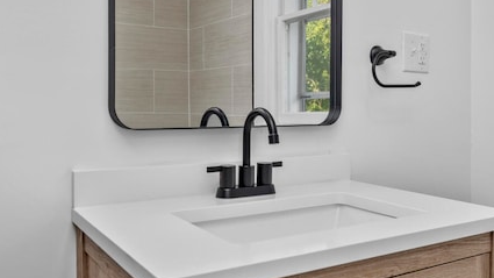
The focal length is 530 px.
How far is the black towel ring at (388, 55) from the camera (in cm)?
156.6
